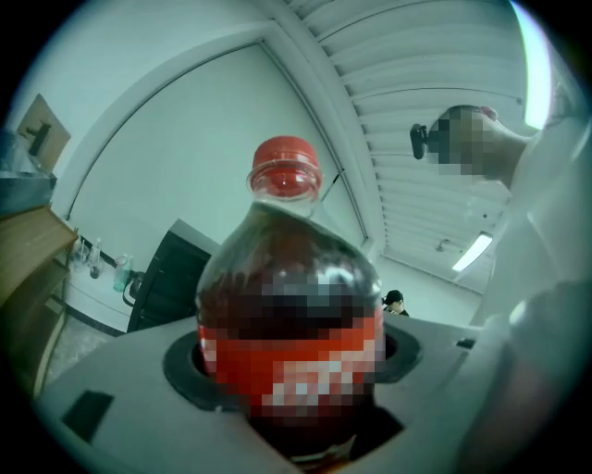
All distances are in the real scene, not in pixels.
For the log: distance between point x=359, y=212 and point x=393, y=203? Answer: Straight line: 0.6 m.
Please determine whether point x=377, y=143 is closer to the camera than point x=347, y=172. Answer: yes
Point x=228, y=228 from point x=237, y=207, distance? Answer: Roughly 0.2 m.
